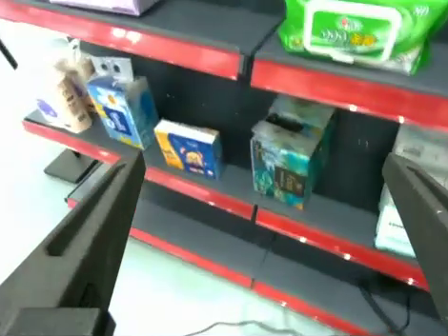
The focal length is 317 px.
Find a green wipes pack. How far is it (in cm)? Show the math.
Position in the image: (371, 34)
Endpoints: (279, 37), (431, 37)
Size in pixels = 431 − 279 = 152 px
True size ≈ 19.2 cm
Distance from the camera = focal length × true size / size in pixels = 317 × 19.2 / 152 = 40.0 cm
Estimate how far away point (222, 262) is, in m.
1.02
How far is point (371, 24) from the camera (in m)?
0.38
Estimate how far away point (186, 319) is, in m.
1.04
